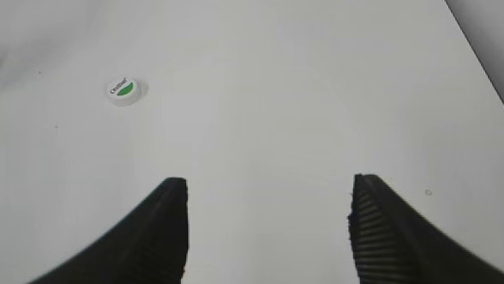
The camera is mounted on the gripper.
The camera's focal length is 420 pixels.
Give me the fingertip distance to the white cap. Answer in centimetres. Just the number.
35.6
